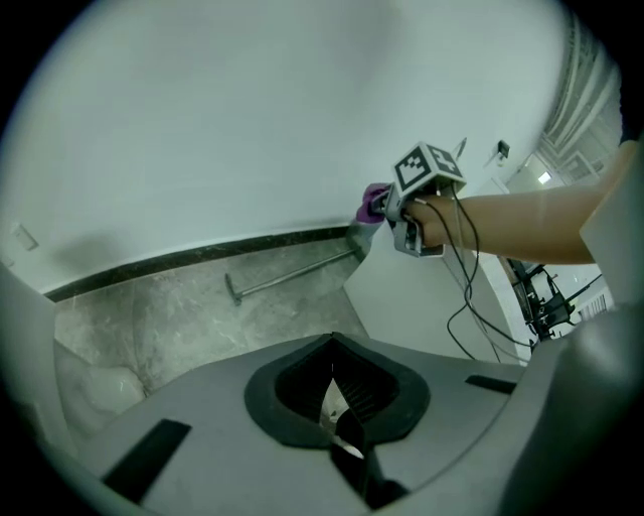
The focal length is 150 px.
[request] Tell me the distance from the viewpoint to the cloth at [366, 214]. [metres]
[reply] 0.335 metres
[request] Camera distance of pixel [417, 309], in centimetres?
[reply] 39.2 centimetres
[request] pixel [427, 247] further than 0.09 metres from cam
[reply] Yes
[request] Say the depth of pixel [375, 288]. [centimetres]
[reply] 51.1 centimetres
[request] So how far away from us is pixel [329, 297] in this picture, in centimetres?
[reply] 63.5 centimetres
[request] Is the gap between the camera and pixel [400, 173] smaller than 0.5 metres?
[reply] Yes
